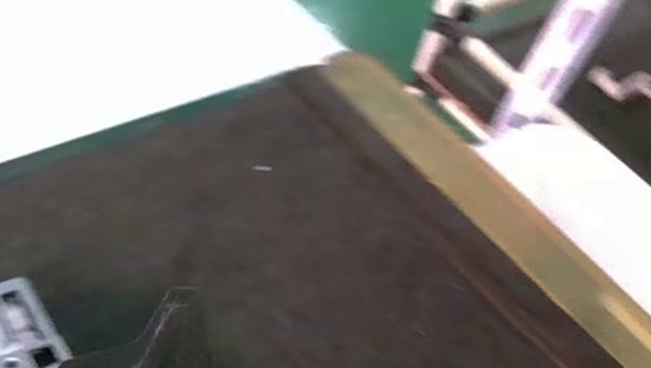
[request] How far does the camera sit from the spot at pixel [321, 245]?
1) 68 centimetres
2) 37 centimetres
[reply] 2
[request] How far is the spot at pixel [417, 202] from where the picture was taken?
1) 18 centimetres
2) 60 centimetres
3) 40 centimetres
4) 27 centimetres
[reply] 3
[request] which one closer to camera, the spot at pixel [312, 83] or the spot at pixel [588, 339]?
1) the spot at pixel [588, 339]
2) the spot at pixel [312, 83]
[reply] 1
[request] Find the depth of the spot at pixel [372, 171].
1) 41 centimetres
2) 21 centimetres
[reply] 1
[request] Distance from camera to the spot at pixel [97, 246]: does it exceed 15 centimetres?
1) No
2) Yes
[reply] 2
